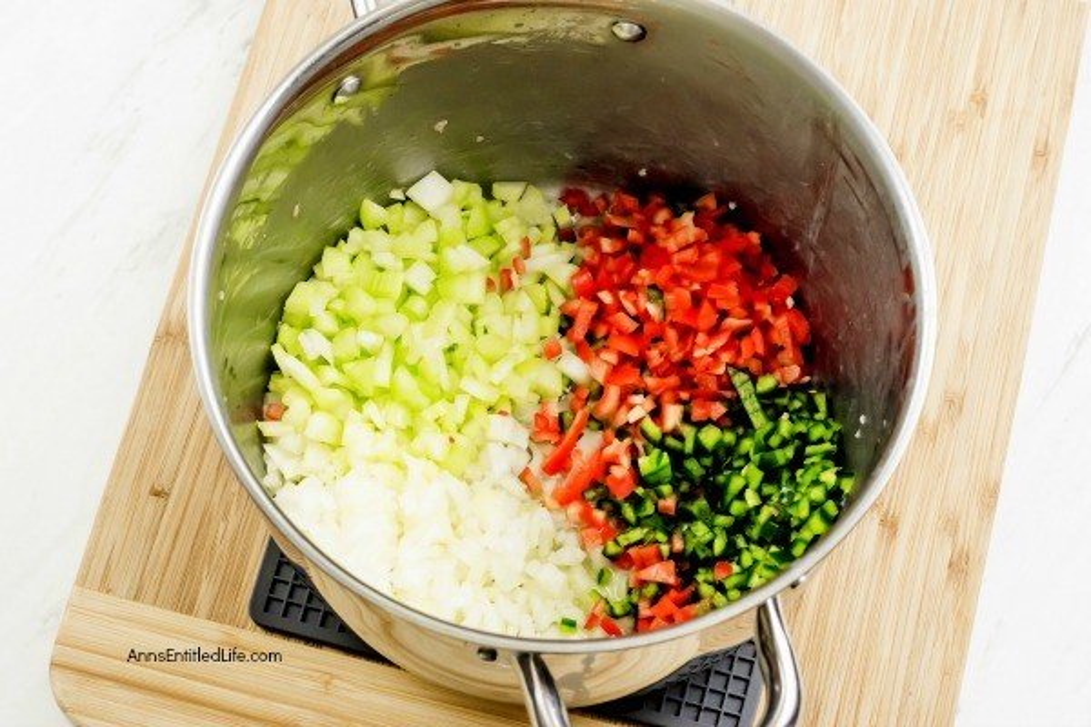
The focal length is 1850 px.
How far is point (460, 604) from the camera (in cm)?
67.0
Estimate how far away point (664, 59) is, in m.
0.657
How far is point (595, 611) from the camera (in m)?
0.683
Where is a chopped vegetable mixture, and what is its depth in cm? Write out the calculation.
Position in the image: (550, 408)
Edge pixels: (277, 375), (839, 446)
Apparent size = √((839 − 277)² + (446 − 375)²) = 566 px
Physical size ≈ 21.5 cm
Distance = focal length × physical size ÷ apparent size = 1850 × 21.5 ÷ 566 = 70.3 cm
